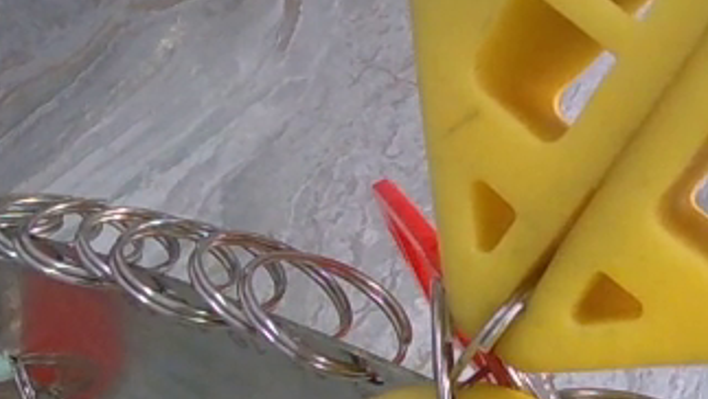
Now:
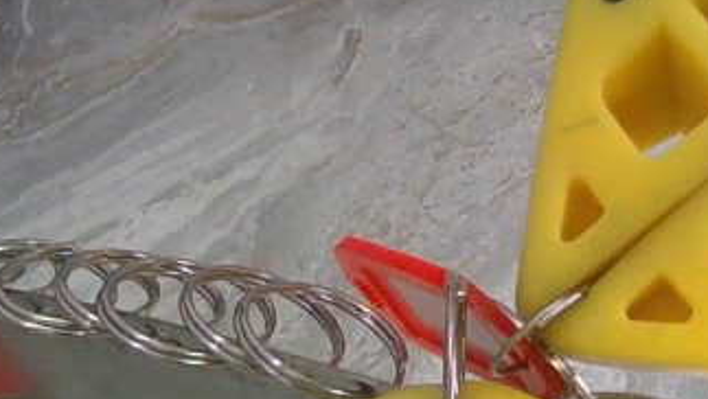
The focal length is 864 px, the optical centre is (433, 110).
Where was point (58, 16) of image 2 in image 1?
out of view
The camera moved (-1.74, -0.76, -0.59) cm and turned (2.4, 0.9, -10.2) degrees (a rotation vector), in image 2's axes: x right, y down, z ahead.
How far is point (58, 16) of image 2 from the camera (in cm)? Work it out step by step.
Same point in image 1: out of view, so can't triangulate
Estimated depth: about 26.3 cm
